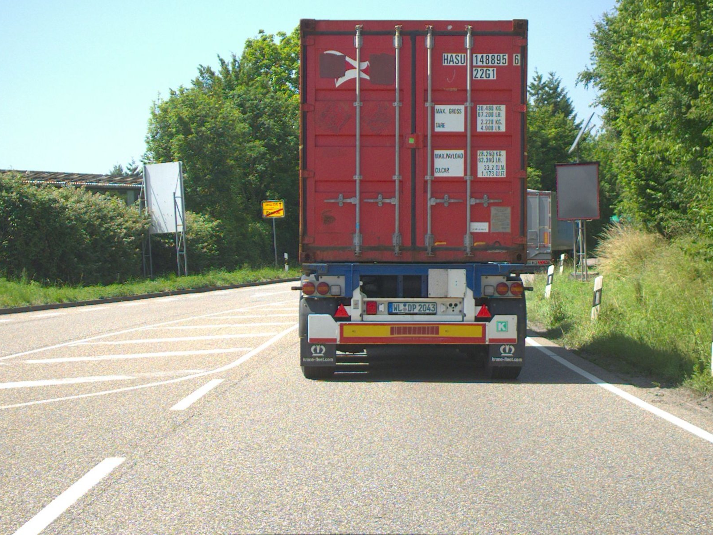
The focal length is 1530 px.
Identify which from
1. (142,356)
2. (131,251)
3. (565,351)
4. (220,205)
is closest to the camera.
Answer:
(142,356)

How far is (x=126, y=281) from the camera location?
46.5 meters

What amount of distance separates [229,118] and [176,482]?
53644 millimetres

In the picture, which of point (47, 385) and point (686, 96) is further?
point (686, 96)

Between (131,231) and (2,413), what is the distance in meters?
33.7

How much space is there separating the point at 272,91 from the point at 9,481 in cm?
6323

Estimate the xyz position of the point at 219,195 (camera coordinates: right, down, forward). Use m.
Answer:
(-5.56, -2.89, 62.01)

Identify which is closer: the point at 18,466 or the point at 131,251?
the point at 18,466

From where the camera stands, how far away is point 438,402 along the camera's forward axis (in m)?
14.8

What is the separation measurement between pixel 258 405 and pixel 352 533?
6.33 m

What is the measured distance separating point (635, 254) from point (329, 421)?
87.4 ft

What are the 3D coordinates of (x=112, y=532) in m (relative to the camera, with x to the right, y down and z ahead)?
(-1.28, 1.38, 8.00)

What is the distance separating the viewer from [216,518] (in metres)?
8.46

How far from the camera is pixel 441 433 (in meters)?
12.3

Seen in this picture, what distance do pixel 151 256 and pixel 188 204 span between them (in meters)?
3.05

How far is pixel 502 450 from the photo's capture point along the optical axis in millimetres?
11237

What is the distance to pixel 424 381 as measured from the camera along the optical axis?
16.7 meters

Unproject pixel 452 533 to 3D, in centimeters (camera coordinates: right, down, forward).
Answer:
(50, 139, 804)

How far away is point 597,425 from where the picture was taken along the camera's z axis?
13.0 m

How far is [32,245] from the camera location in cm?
4185

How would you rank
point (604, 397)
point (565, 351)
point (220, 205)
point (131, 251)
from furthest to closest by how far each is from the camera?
point (220, 205), point (131, 251), point (565, 351), point (604, 397)

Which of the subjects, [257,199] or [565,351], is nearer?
[565,351]

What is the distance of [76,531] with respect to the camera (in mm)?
8087
